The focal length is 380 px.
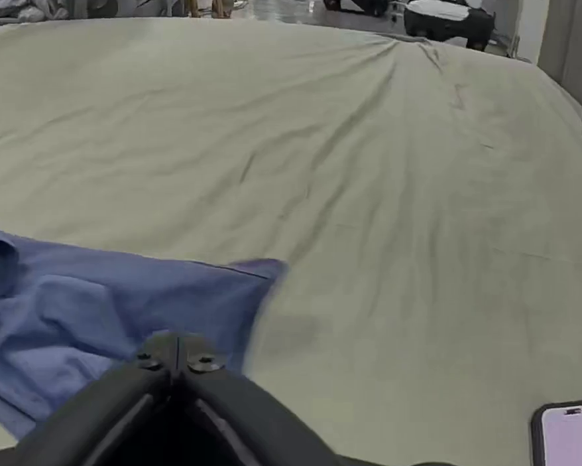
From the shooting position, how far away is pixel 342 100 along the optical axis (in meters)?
0.591

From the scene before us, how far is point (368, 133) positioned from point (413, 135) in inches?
2.81

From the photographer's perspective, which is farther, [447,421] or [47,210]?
[47,210]

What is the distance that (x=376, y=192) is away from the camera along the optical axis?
42.2 centimetres

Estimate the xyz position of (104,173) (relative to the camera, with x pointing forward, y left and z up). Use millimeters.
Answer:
(393, 213, 65)

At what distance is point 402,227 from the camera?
1.260ft

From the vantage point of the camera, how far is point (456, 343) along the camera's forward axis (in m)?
0.291

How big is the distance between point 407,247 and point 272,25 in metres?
0.828

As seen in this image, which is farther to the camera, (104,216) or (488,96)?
(488,96)

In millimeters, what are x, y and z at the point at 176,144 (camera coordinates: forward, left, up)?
(452, 143, 111)

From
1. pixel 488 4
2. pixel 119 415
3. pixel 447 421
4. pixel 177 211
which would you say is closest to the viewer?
pixel 119 415

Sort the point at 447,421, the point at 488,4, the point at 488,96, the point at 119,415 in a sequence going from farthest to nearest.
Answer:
the point at 488,4 → the point at 488,96 → the point at 447,421 → the point at 119,415

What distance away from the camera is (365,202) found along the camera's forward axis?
40.6cm

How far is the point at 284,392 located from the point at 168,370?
17.9 centimetres

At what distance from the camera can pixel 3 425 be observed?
0.178 meters

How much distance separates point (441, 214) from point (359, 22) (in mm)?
3209

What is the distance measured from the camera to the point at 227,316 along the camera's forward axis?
0.221 metres

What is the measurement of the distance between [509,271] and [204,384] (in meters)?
0.361

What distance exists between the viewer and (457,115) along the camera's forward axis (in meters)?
0.599

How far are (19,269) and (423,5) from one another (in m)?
3.168

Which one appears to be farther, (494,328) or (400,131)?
(400,131)

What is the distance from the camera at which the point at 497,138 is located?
55.4 cm

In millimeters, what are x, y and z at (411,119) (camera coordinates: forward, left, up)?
(564, -196, 166)
